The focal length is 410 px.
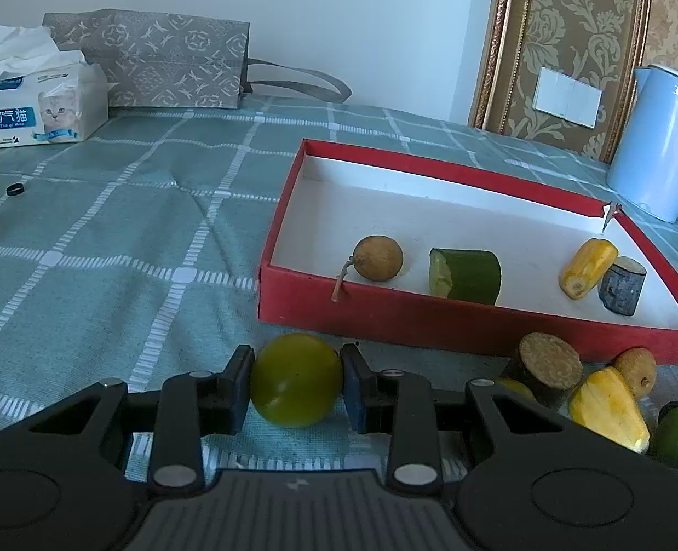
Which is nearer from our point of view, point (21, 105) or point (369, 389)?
point (369, 389)

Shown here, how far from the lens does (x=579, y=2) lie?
58.4cm

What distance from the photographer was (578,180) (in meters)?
0.531

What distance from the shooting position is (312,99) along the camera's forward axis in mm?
622

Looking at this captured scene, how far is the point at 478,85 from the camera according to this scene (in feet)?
2.229

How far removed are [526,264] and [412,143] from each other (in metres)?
0.262

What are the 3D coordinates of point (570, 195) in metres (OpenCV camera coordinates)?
(0.227, -0.074, 0.349)

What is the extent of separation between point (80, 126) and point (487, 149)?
0.520 m

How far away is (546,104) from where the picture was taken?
708 mm

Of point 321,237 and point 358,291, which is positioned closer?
point 358,291

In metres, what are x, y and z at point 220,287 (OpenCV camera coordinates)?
(-0.062, 0.007, 0.210)

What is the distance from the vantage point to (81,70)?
31.8 centimetres

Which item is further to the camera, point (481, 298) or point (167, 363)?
point (481, 298)

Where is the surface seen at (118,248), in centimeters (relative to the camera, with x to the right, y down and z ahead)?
(-13.2, -1.5, 22.0)

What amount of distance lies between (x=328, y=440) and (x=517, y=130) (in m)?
0.782

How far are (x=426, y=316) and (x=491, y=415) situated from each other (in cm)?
10.3

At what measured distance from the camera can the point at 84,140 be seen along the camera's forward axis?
1.160ft

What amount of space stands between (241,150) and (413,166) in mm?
166

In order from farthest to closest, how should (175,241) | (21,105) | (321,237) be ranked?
(21,105), (321,237), (175,241)

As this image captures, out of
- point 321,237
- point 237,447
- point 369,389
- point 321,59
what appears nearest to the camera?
point 369,389

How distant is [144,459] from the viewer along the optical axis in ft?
0.396

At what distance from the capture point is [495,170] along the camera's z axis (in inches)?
18.46

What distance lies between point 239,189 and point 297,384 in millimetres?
217
